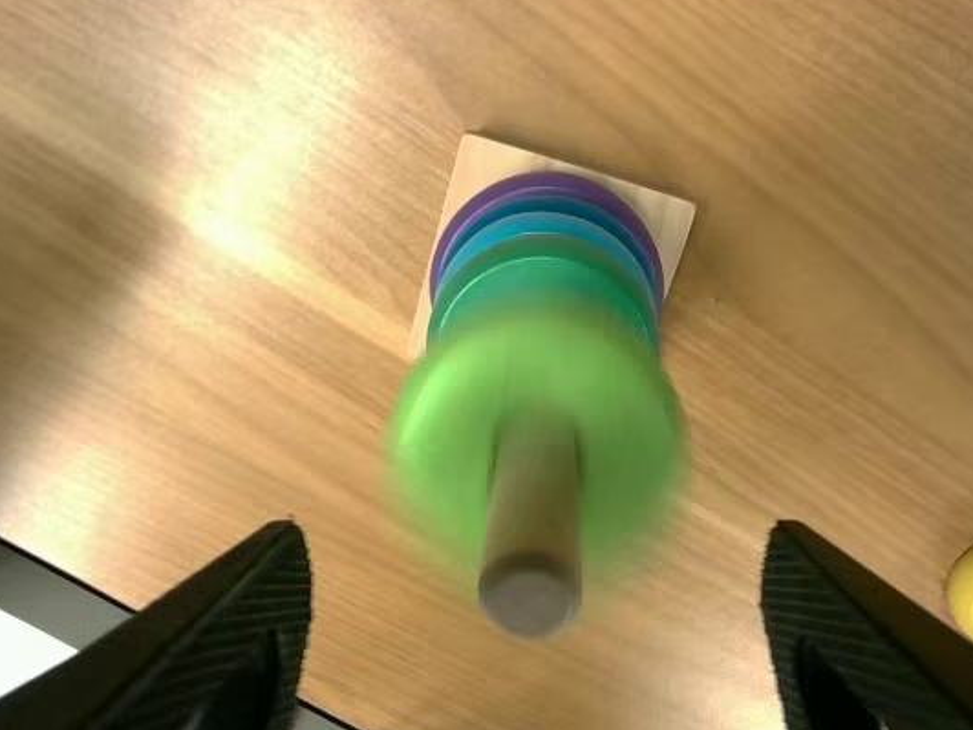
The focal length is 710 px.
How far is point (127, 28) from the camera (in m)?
0.25
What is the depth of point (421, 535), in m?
0.30
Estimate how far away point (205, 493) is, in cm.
30.2
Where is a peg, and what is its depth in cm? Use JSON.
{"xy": [536, 527], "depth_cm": 9.6}
